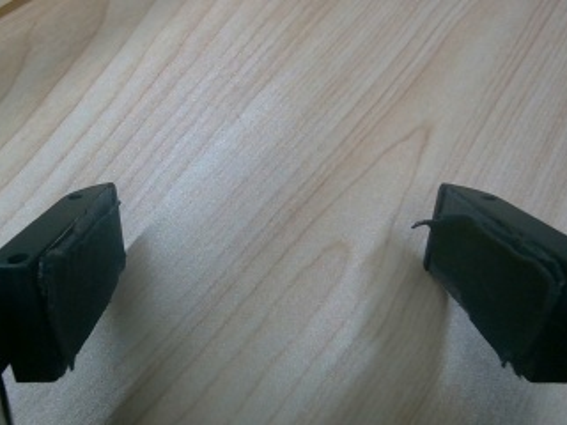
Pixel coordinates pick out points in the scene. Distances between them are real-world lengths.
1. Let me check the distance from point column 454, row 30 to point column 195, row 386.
Approx. 0.145 m.
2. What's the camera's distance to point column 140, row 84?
Approx. 0.122 m.
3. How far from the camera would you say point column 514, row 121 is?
Approx. 0.128 m.
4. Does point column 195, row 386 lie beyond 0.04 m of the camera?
Yep.
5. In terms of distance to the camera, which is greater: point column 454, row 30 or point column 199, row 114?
Point column 454, row 30.
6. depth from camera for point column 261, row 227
Approx. 0.105 m.
